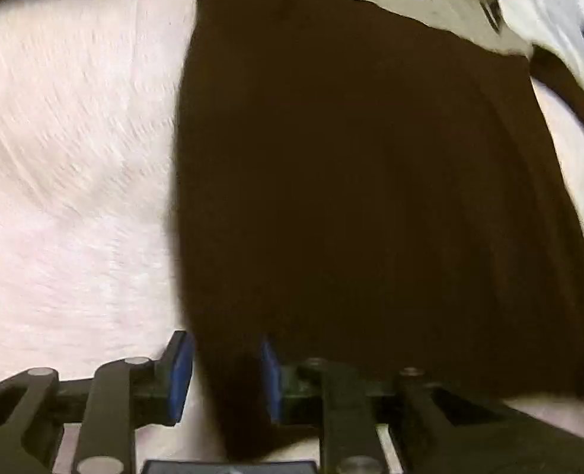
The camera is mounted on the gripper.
### between pixel [484, 231] and pixel [246, 429] which is further from camera
Pixel [484, 231].

### between pixel [474, 271] and pixel [281, 179] which is further from camera
Pixel [474, 271].

### Find the distance between pixel [287, 295] and the camera. (in mm)
Approx. 235 millimeters.

### Can you measure pixel [287, 312] to pixel [281, 179] in mm?
Approx. 80 millimeters.

